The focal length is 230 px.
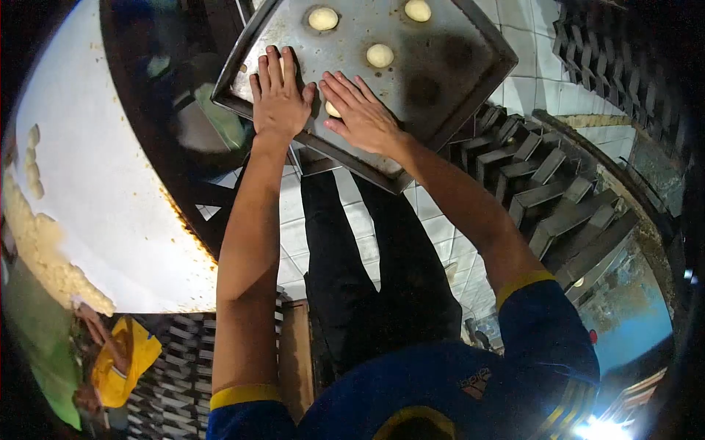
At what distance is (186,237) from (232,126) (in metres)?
0.336

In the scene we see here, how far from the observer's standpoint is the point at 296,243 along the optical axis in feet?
4.765

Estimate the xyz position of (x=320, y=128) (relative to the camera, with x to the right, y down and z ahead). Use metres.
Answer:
(-0.065, -0.195, 0.440)

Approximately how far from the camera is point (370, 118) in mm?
388

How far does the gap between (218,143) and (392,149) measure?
1.403 ft

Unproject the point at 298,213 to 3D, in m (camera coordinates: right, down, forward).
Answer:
(-0.307, -0.059, 1.288)

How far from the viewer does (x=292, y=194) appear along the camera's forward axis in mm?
1202

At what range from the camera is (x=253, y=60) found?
31.8 cm

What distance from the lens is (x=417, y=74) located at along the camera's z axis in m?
0.378

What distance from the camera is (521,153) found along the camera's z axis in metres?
0.609

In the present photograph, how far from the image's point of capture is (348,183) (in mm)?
1260

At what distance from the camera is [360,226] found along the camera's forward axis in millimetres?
1446

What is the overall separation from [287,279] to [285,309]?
1.032 ft

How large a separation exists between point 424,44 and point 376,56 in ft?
0.365

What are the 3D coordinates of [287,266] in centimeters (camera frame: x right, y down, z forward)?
(-45.6, 30.1, 154.4)

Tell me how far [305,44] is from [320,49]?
0.031m

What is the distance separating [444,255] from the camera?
174.8cm
